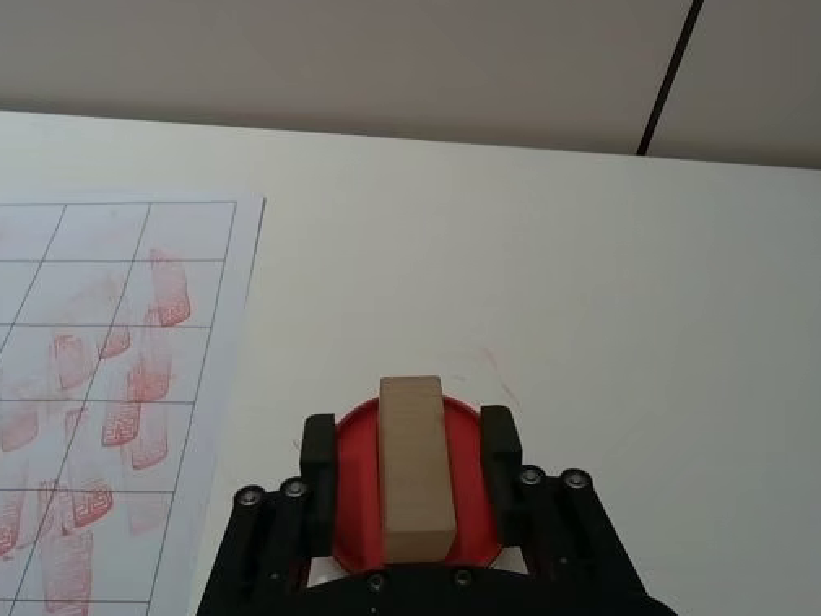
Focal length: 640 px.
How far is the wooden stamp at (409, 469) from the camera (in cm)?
15.8
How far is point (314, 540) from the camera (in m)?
0.147
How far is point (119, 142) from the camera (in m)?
0.309
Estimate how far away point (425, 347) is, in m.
0.244
